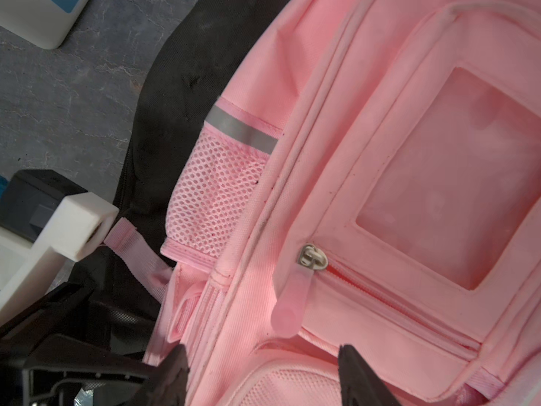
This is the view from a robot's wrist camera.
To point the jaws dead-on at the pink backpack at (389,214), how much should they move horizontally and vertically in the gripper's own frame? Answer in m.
right: 0.068 meters, up: 0.029 meters
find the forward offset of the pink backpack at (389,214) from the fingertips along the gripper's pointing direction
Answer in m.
around 0.058 meters
